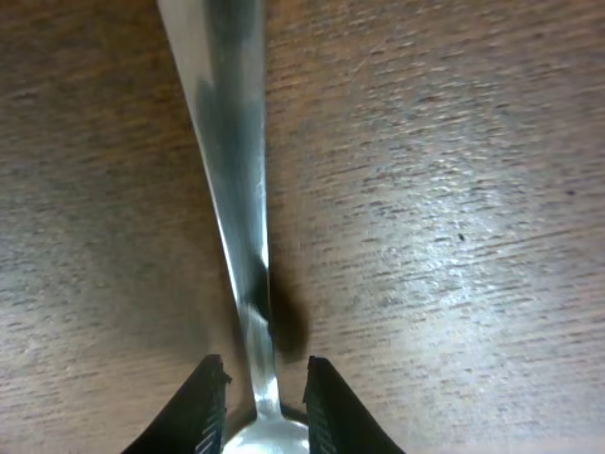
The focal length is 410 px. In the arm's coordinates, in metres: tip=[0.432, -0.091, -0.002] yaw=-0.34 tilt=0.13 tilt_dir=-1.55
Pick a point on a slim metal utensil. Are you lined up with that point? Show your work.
Slim metal utensil: at (214, 27)
Going straight down, the gripper lands at: (261, 359)
Gap right in the picture ≈ -0.008 m
Gap up in the picture ≈ 0.073 m
Picture right, in the arm's axes = (cos(yaw), sin(yaw)) = (cos(-0.34), sin(-0.34)) = (0.943, -0.333)
Picture up, in the arm's axes = (-sin(yaw), cos(yaw)) = (0.333, 0.943)
Move = gap right · picture right + gap up · picture up = -0.008 · (0.943, -0.333) + 0.073 · (0.333, 0.943) = (0.017, 0.072) m
Goal = tip + move = (0.432, -0.091) + (0.017, 0.072) = (0.449, -0.019) m
Length of the move = √(0.017² + 0.072²) = 0.074 m
Lined up (within 0.02 m)? 0.074 ≥ 0.02, so no
